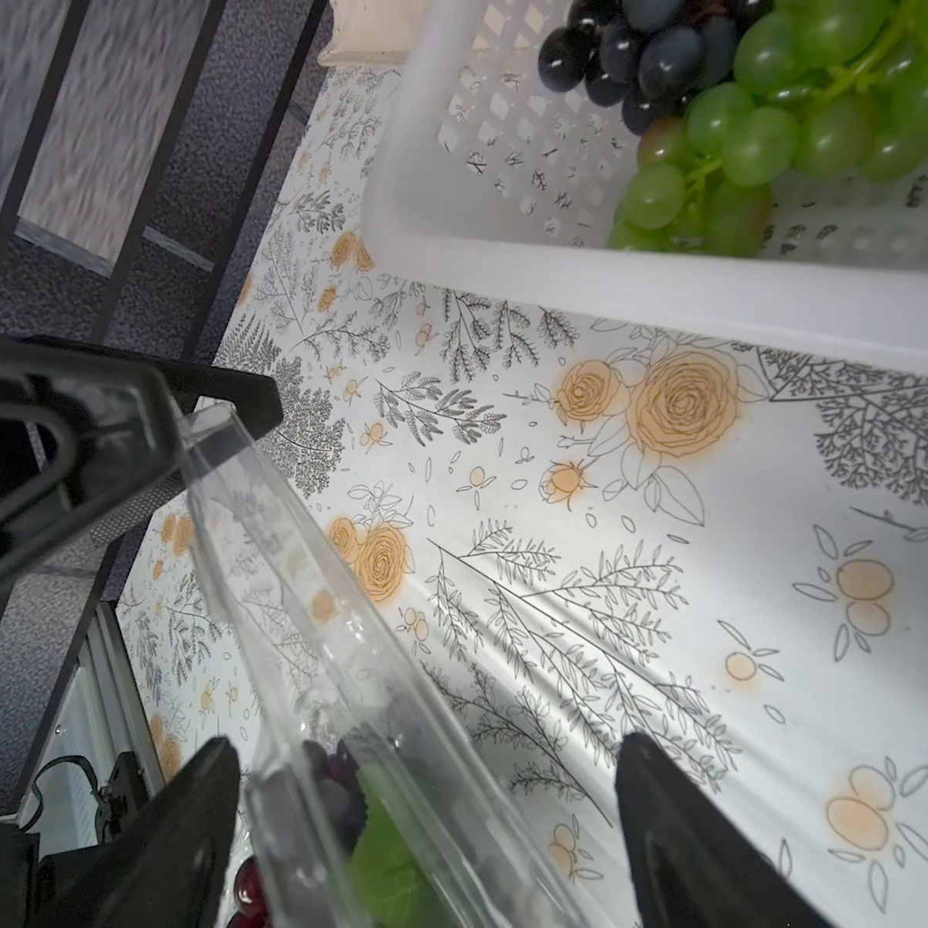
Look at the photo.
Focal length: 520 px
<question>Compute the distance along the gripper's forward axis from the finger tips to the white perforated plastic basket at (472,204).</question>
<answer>The white perforated plastic basket is 6.1 inches ahead.</answer>
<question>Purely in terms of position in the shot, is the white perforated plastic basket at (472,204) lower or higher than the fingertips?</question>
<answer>The white perforated plastic basket at (472,204) is higher in the shot.</answer>
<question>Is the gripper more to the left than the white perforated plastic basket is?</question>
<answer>Yes.</answer>
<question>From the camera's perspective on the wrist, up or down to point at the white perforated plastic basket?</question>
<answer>Go up to aim at the white perforated plastic basket.</answer>
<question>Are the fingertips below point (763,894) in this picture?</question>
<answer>No.</answer>
